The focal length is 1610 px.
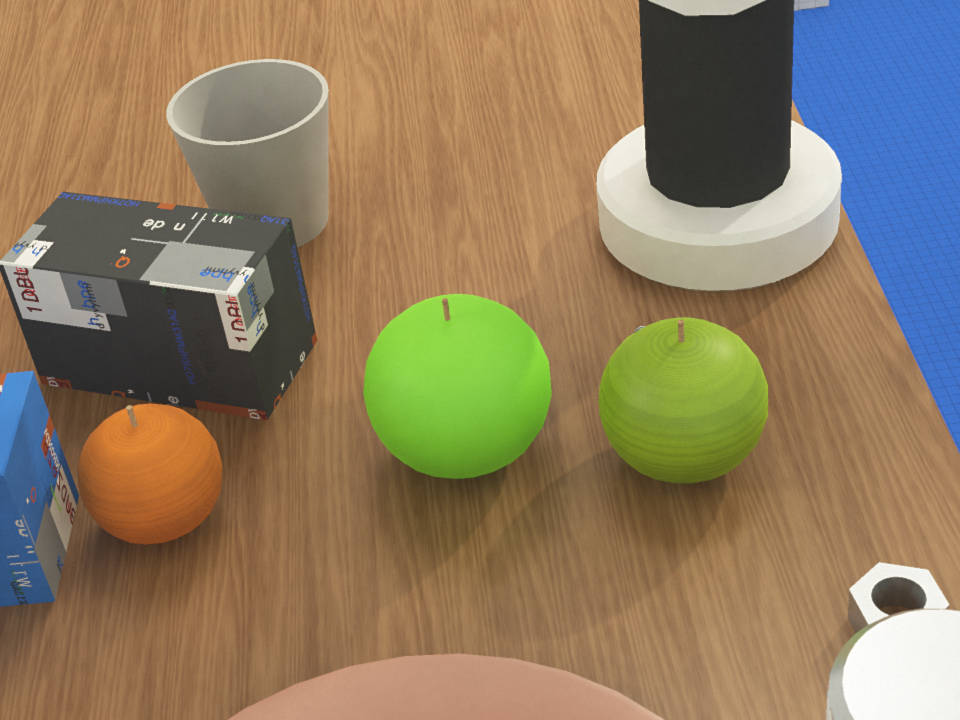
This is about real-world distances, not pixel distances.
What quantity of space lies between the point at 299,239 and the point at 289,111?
2.85 inches

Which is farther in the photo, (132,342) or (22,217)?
(22,217)

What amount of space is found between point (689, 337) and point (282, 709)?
0.222 meters

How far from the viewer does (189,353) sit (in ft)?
2.431

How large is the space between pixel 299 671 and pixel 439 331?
0.492 feet

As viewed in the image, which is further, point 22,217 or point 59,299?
point 22,217

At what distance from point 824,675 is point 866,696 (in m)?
0.161

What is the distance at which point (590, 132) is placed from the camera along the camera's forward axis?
0.917 meters

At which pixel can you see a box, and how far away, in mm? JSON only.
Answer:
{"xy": [162, 302], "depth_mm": 725}

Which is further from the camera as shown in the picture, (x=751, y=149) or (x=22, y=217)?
(x=22, y=217)

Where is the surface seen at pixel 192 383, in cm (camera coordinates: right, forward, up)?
(-13.5, 75.4, -1.1)

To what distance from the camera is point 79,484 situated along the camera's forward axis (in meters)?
0.680

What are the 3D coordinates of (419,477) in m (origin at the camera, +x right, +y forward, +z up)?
(-0.027, 0.714, -0.052)

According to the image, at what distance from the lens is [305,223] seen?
2.796 ft

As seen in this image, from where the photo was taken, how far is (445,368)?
66.3cm

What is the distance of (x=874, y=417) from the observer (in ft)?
2.342

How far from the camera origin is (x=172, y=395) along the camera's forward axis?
764 mm

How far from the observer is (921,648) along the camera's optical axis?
1.515 ft
